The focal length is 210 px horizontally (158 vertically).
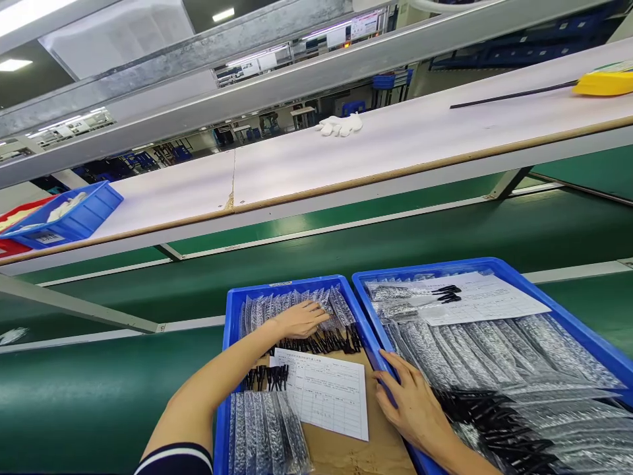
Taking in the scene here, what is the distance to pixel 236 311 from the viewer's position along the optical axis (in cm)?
58.7

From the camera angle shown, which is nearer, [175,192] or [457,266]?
[175,192]

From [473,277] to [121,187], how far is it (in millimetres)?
1023

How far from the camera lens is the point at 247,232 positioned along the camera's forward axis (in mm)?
1139

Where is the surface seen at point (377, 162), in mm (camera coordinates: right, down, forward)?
(86, -151, 349)

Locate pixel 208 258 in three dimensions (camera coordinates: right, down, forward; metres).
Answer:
(-0.535, 0.143, 0.936)

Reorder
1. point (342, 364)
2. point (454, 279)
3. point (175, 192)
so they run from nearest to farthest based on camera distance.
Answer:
point (175, 192) < point (342, 364) < point (454, 279)

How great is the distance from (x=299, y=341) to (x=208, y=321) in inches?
15.97

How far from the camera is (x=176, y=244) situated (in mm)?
1119

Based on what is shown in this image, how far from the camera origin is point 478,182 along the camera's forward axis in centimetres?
171.6

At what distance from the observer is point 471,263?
701 millimetres

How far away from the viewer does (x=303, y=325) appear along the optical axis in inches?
19.97

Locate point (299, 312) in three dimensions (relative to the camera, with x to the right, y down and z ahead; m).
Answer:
(-0.045, 0.246, 0.519)

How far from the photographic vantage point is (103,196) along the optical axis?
1.083ft

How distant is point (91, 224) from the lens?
0.293 m

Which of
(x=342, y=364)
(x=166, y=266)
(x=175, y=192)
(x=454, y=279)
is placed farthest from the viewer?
(x=166, y=266)

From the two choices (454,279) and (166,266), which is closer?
(454,279)

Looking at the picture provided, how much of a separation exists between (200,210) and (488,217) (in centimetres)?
129.9

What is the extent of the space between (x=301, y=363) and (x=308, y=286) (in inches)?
10.08

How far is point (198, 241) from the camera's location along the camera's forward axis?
1160 millimetres

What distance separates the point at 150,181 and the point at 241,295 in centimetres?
51.4

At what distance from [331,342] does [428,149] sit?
59.3cm

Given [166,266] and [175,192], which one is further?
[166,266]
